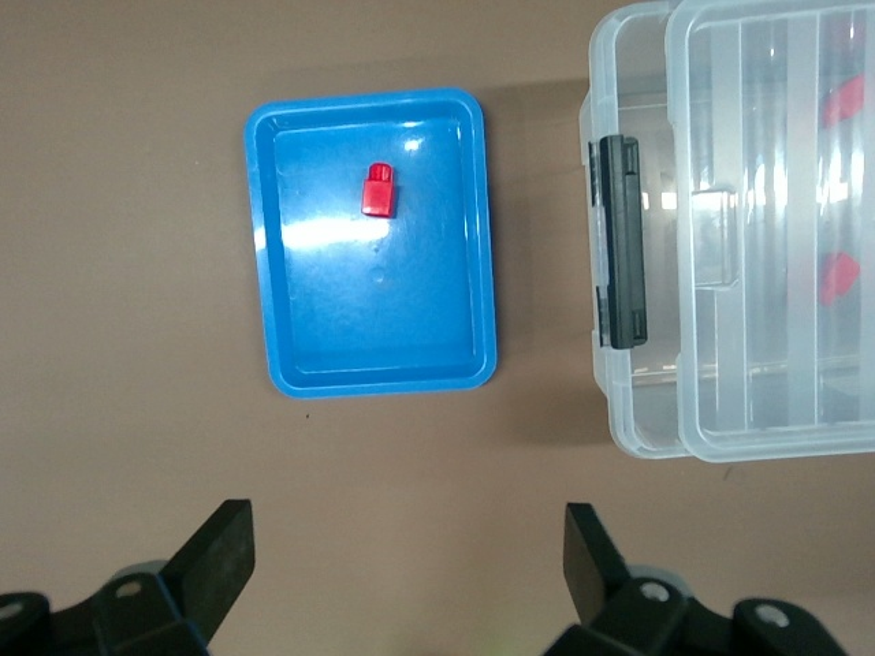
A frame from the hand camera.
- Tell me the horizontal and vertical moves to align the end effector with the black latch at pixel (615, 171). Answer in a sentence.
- Jog 15.3 cm to the right and 17.1 cm up.
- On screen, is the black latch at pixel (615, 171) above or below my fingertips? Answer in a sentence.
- The black latch at pixel (615, 171) appears above the fingertips in the photo.
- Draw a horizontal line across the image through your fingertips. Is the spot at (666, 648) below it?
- Yes.
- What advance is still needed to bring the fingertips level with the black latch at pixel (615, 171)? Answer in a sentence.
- The black latch at pixel (615, 171) is 28.5 cm ahead.
